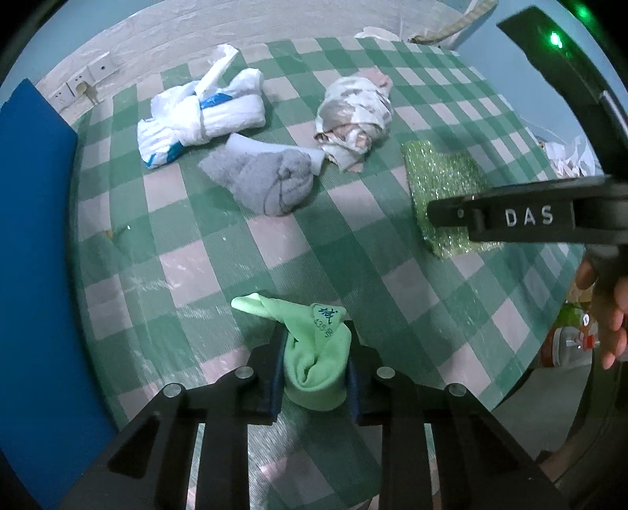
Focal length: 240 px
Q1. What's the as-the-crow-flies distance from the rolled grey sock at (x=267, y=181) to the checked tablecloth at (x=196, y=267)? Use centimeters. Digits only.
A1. 6.5

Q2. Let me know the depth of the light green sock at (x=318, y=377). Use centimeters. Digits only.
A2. 8.4

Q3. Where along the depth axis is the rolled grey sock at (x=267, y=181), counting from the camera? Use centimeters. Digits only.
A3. 12.4

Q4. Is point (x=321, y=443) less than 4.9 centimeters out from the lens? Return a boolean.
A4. false

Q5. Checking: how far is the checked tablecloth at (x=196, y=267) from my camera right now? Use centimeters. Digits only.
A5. 13.2

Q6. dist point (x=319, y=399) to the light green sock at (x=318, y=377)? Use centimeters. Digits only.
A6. 1.0

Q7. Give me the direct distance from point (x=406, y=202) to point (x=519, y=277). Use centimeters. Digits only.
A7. 12.6

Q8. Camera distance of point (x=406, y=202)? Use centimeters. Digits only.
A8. 17.0

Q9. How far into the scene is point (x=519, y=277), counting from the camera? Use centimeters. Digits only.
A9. 15.3

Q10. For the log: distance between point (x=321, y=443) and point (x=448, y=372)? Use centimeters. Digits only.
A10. 8.9

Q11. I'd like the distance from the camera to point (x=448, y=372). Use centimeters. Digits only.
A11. 12.4

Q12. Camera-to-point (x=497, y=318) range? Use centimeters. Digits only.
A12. 13.7

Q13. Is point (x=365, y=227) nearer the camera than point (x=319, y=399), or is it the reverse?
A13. point (x=319, y=399)

